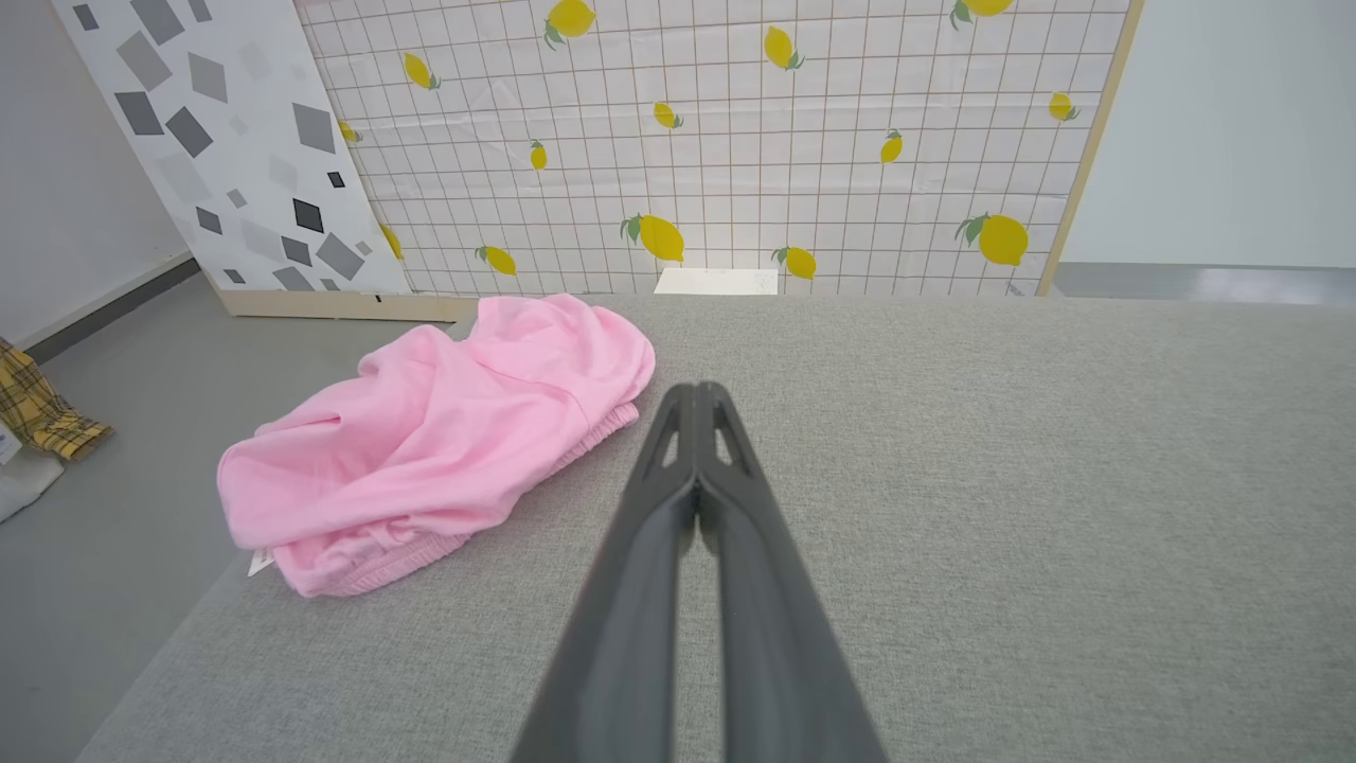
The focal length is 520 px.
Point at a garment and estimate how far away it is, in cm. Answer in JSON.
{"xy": [393, 467], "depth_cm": 24.5}
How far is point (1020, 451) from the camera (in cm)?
27.5
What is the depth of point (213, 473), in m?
0.844
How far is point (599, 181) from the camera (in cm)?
89.8
